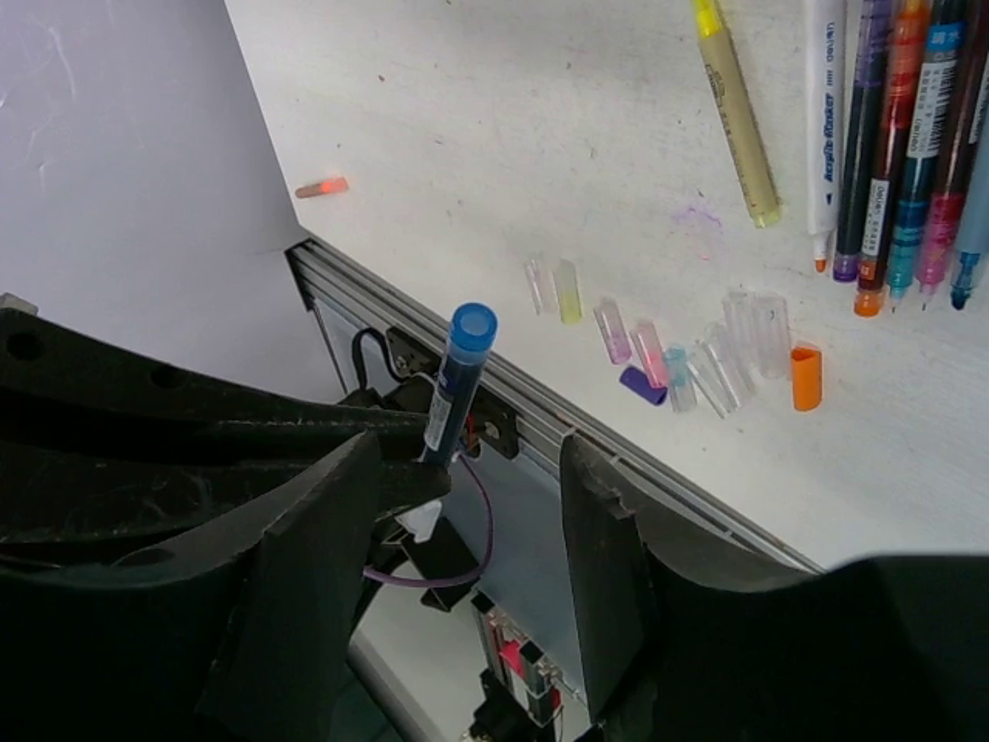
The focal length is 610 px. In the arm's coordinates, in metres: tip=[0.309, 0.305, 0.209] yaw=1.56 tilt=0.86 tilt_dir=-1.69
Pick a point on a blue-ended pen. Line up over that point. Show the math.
Blue-ended pen: pixel (946, 34)
Going straight down, the gripper lands at: (839, 199)
Offset right in the image: about 0.008 m
Offset up in the image: about 0.060 m
Image right, in the arm's axes = (cos(yaw), sin(yaw)) = (cos(1.56), sin(1.56)) = (0.011, 1.000)
Image up, in the arm's axes = (-sin(yaw), cos(yaw)) = (-1.000, 0.011)
Move = offset right * image right + offset up * image up = 0.008 * (0.011, 1.000) + 0.060 * (-1.000, 0.011) = (-0.060, 0.009) m
Target = tip + move = (0.309, 0.305) + (-0.060, 0.009) = (0.249, 0.314) m
Distance to move = sqrt((-0.060)^2 + 0.009^2) = 0.061 m
Lined up before moving (within 0.02 m)? 0.061 >= 0.02, so no
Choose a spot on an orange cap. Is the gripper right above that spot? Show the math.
Orange cap: pixel (805, 359)
Going straight down, the gripper lands at: (839, 199)
Offset right in the image: about 0.015 m (measured in the arm's xy plane; from this camera angle, the point appears left of the landing spot)
Offset up in the image: about -0.077 m
Image right, in the arm's axes = (cos(yaw), sin(yaw)) = (cos(1.56), sin(1.56)) = (0.011, 1.000)
Image up, in the arm's axes = (-sin(yaw), cos(yaw)) = (-1.000, 0.011)
Move = offset right * image right + offset up * image up = 0.015 * (0.011, 1.000) + (-0.077) * (-1.000, 0.011) = (0.077, 0.014) m
Target = tip + move = (0.309, 0.305) + (0.077, 0.014) = (0.386, 0.319) m
Distance to move = sqrt(0.077^2 + 0.014^2) = 0.078 m
Lined up (within 0.02 m)? 0.078 >= 0.02, so no
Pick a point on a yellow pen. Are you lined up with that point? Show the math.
Yellow pen: pixel (747, 147)
Going straight down, the gripper lands at: (839, 199)
Offset right in the image: about -0.042 m
Offset up in the image: about 0.007 m
Image right, in the arm's axes = (cos(yaw), sin(yaw)) = (cos(1.56), sin(1.56)) = (0.011, 1.000)
Image up, in the arm's axes = (-sin(yaw), cos(yaw)) = (-1.000, 0.011)
Move = offset right * image right + offset up * image up = -0.042 * (0.011, 1.000) + 0.007 * (-1.000, 0.011) = (-0.007, -0.042) m
Target = tip + move = (0.309, 0.305) + (-0.007, -0.042) = (0.302, 0.263) m
Distance to move = sqrt((-0.007)^2 + (-0.042)^2) = 0.043 m
Lined up (within 0.02 m)? 0.043 >= 0.02, so no
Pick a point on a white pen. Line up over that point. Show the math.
White pen: pixel (822, 84)
Going straight down, the gripper lands at: (839, 199)
Offset right in the image: about -0.021 m
Offset up in the image: about 0.038 m
Image right, in the arm's axes = (cos(yaw), sin(yaw)) = (cos(1.56), sin(1.56)) = (0.011, 1.000)
Image up, in the arm's axes = (-sin(yaw), cos(yaw)) = (-1.000, 0.011)
Move = offset right * image right + offset up * image up = -0.021 * (0.011, 1.000) + 0.038 * (-1.000, 0.011) = (-0.038, -0.021) m
Target = tip + move = (0.309, 0.305) + (-0.038, -0.021) = (0.271, 0.284) m
Distance to move = sqrt((-0.038)^2 + (-0.021)^2) = 0.043 m
Lined up before moving (within 0.02 m)? 0.043 >= 0.02, so no
